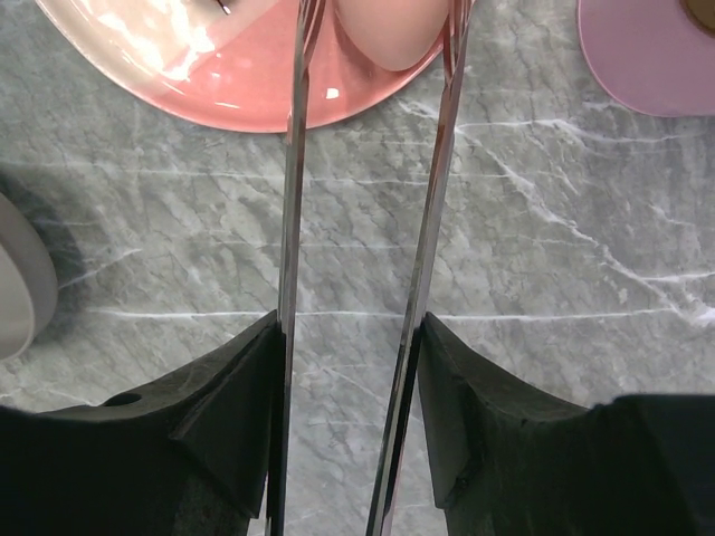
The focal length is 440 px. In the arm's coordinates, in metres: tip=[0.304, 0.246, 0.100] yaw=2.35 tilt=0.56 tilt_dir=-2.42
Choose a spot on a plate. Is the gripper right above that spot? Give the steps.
Plate: pixel (215, 69)
Going straight down, the gripper lands at: (351, 247)
Offset right in the picture ≈ -0.060 m
Offset up in the picture ≈ 0.086 m
Picture right, in the arm's axes = (cos(yaw), sin(yaw)) = (cos(2.35), sin(2.35)) = (-0.703, 0.711)
Picture up, in the arm's axes = (-sin(yaw), cos(yaw)) = (-0.711, -0.703)
Move = offset right * picture right + offset up * picture up = -0.060 * (-0.703, 0.711) + 0.086 * (-0.711, -0.703) = (-0.019, -0.103) m
Target = tip + move = (0.304, 0.246) + (-0.019, -0.103) = (0.285, 0.143) m
Length of the move = sqrt((-0.019)^2 + (-0.103)^2) = 0.105 m
Lined up (within 0.02 m)? 0.105 >= 0.02, so no
